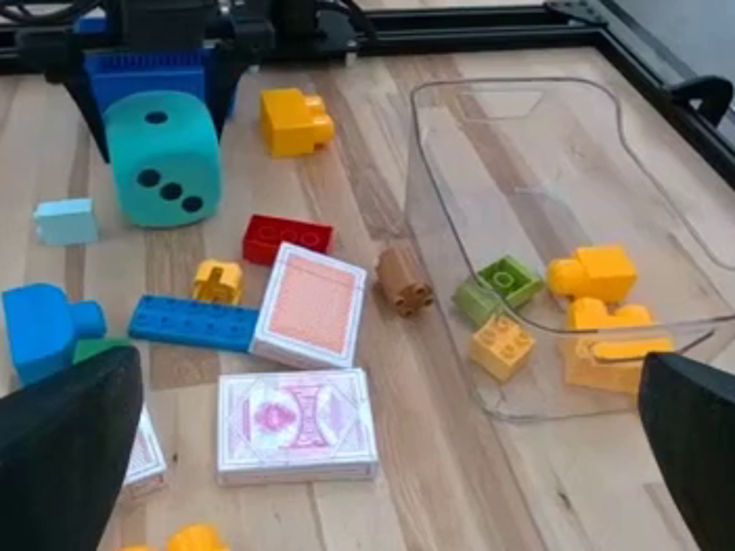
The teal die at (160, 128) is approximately 0.076 meters in width.
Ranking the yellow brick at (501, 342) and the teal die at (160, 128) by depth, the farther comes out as the teal die.
